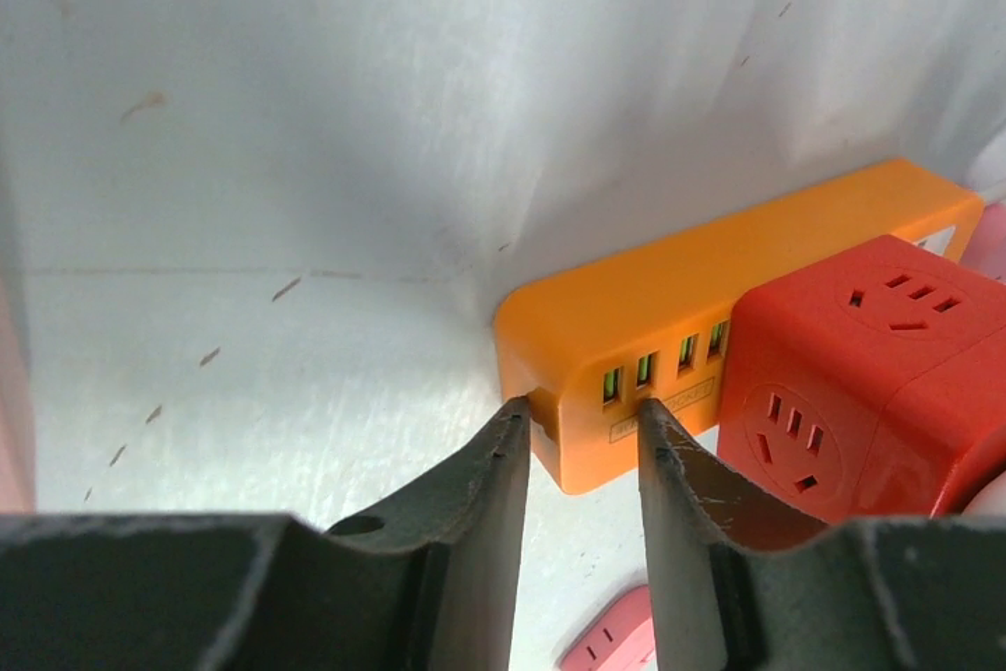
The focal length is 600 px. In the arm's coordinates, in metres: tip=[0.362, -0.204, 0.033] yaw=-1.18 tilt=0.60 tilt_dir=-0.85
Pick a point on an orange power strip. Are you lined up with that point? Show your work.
Orange power strip: at (614, 327)
Going straight down, the gripper lands at: (584, 413)
Error right in the image ≈ 0.008 m
Error up in the image ≈ 0.024 m
Image right, in the arm's axes = (cos(yaw), sin(yaw)) = (cos(-1.18), sin(-1.18)) = (0.381, -0.925)
Image up, in the arm's axes = (-sin(yaw), cos(yaw)) = (0.925, 0.381)
Move = error right × image right + error up × image up = 0.008 × (0.381, -0.925) + 0.024 × (0.925, 0.381) = (0.025, 0.002) m
New position = tip + move = (0.362, -0.204) + (0.025, 0.002) = (0.387, -0.202) m
Length of the move = √(0.025² + 0.002²) = 0.025 m
Lined up (within 0.02 m)? 0.025 ≥ 0.02, so no
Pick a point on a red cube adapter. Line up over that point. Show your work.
Red cube adapter: at (910, 371)
Going straight down, the gripper lands at: (584, 413)
Error right in the image ≈ 0.053 m
Error up in the image ≈ 0.023 m
Image right, in the arm's axes = (cos(yaw), sin(yaw)) = (cos(-1.18), sin(-1.18)) = (0.381, -0.925)
Image up, in the arm's axes = (-sin(yaw), cos(yaw)) = (0.925, 0.381)
Move = error right × image right + error up × image up = 0.053 × (0.381, -0.925) + 0.023 × (0.925, 0.381) = (0.041, -0.040) m
New position = tip + move = (0.362, -0.204) + (0.041, -0.040) = (0.403, -0.244) m
Length of the move = √(0.041² + (-0.040)²) = 0.057 m
Already lined up (within 0.02 m)? 0.057 ≥ 0.02, so no
